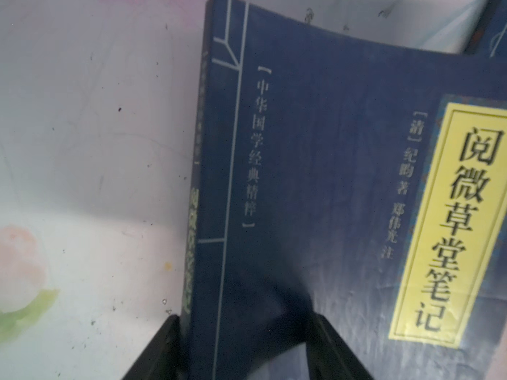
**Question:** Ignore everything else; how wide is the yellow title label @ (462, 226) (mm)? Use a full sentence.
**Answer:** The width of the yellow title label @ (462, 226) is 32 mm.

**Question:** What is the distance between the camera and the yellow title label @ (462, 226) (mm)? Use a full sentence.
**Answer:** Measured from the camera, the yellow title label @ (462, 226) is 94 mm away.

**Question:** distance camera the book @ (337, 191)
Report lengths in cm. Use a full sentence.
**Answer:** The distance between the lens and the book @ (337, 191) is 9.3 cm.

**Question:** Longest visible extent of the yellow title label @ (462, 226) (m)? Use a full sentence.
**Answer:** From one end to the other, the yellow title label @ (462, 226) is roughly 0.091 m.

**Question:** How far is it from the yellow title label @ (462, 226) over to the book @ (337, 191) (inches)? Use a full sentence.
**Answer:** The segment joining the yellow title label @ (462, 226) and the book @ (337, 191) has a length of 2.0 in.

